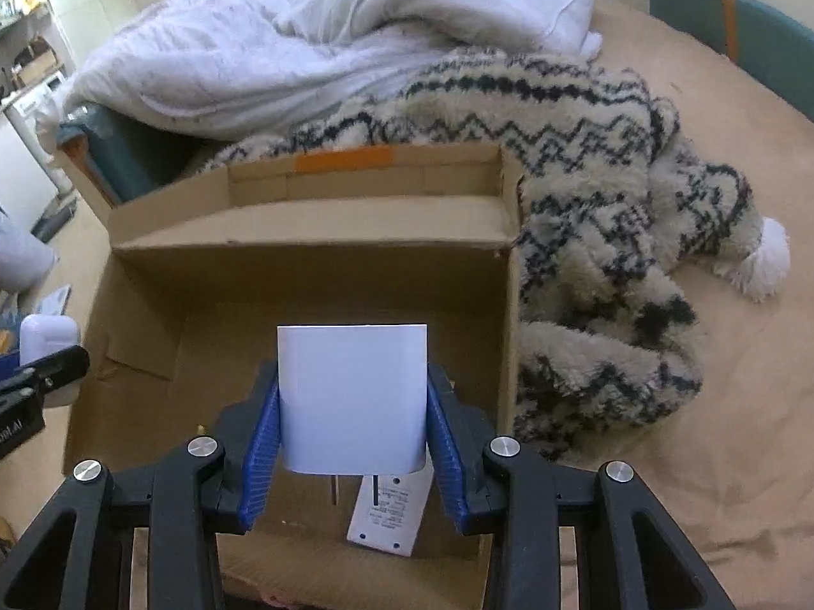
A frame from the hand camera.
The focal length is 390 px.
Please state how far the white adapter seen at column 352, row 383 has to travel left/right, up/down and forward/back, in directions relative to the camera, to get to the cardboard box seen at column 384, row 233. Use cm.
Right: 1.6 centimetres; up: 4.9 centimetres; forward: 10.2 centimetres.
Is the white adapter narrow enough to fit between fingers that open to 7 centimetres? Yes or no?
Yes.
